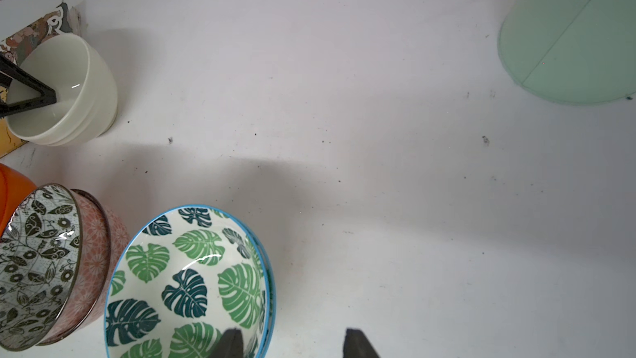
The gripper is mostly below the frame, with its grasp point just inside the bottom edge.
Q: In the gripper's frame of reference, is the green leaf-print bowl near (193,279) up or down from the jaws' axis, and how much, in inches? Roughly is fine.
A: down 3 inches
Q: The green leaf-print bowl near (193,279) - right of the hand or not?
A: no
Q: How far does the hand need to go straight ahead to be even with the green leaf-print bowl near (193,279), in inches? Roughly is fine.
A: 4 inches
